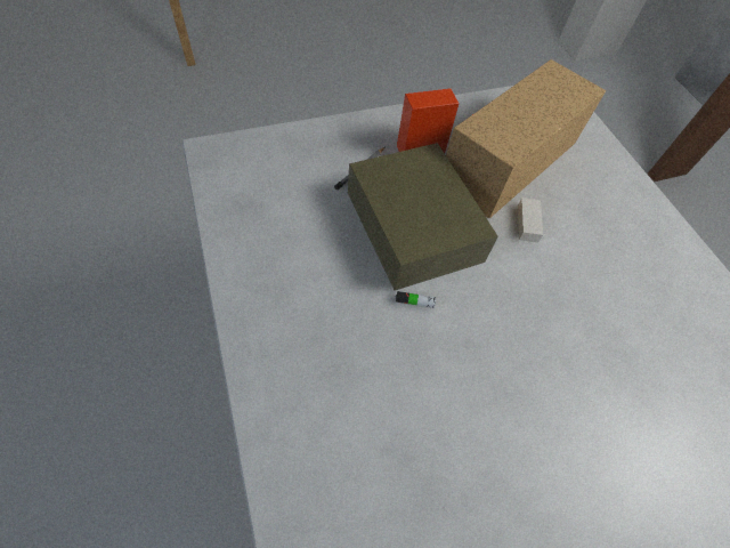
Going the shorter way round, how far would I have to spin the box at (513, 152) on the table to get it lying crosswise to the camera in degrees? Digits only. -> 45
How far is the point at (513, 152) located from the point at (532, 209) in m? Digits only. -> 0.105
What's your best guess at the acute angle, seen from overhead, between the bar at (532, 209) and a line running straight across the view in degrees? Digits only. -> 82
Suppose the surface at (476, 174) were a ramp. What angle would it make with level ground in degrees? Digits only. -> 90
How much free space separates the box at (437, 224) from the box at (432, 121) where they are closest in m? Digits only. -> 0.033
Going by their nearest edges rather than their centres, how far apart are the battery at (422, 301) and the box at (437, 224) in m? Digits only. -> 0.006
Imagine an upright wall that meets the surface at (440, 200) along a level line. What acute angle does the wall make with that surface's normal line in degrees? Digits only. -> 0
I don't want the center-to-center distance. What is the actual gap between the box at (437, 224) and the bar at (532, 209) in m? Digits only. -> 0.068
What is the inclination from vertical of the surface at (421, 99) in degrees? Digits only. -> 90
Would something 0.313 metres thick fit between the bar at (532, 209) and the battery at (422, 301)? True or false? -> False.
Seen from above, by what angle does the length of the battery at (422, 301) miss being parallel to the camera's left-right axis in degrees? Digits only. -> 8
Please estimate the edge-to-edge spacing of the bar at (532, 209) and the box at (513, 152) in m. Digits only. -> 0.013
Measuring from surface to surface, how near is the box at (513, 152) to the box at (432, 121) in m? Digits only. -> 0.031
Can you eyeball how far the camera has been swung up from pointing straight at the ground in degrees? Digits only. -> 32
